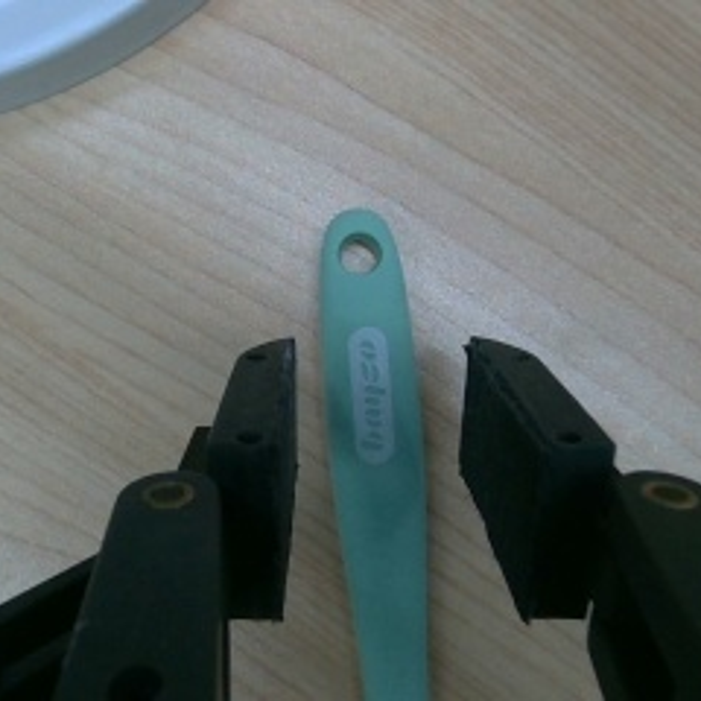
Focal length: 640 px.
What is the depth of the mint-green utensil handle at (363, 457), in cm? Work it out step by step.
True span ≈ 1.7 cm
Endpoints: (330, 460), (423, 452)
Span in the image = √((423 − 330)² + (460 − 452)²) = 93 px
Distance from the camera = focal length × true span ÷ span in the image = 640 × 1.7 ÷ 93 = 11.7 cm
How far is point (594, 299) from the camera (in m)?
0.123
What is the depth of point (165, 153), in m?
0.125
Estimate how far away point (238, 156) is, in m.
0.125
